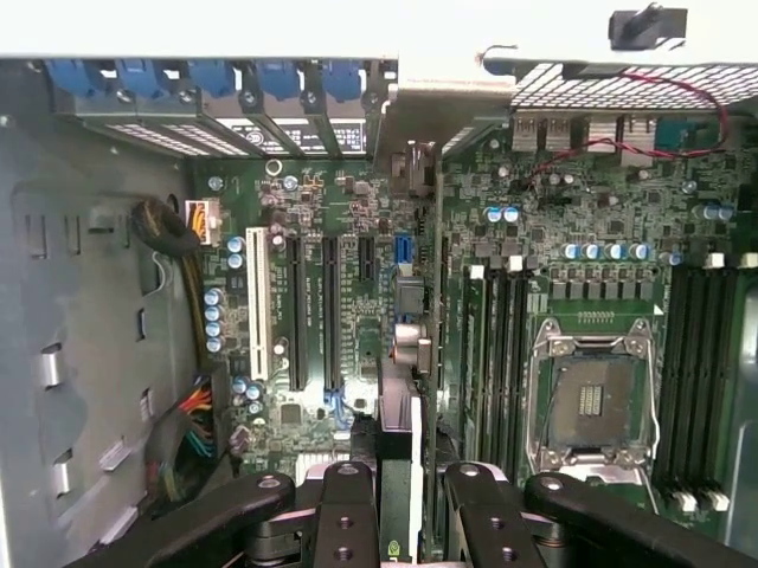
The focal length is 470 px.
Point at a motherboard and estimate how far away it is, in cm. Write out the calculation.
Position in the image: (590, 272)
Edges: (204, 277), (732, 341)
Size in the image = √((732 − 204)² + (341 − 277)²) = 532 px
Physical size ≈ 31.6 cm
Distance = focal length × physical size ÷ size in the image = 470 × 31.6 ÷ 532 = 27.9 cm
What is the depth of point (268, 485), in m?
0.10
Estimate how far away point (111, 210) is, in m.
0.19
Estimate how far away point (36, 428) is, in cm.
14.5
